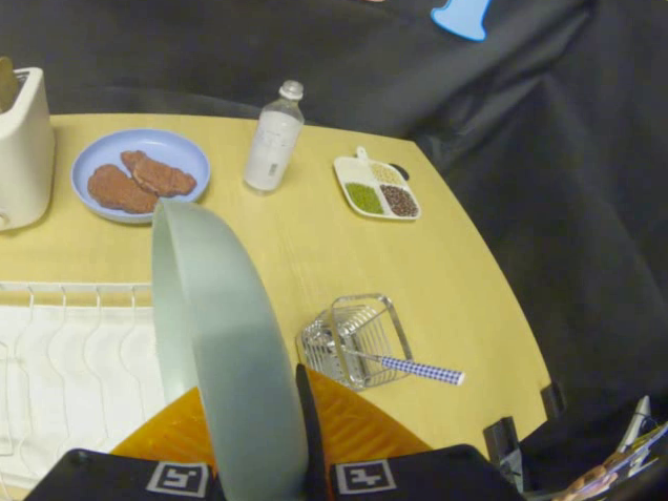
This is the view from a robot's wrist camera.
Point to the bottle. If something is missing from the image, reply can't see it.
(273, 139)
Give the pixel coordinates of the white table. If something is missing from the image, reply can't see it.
can't see it
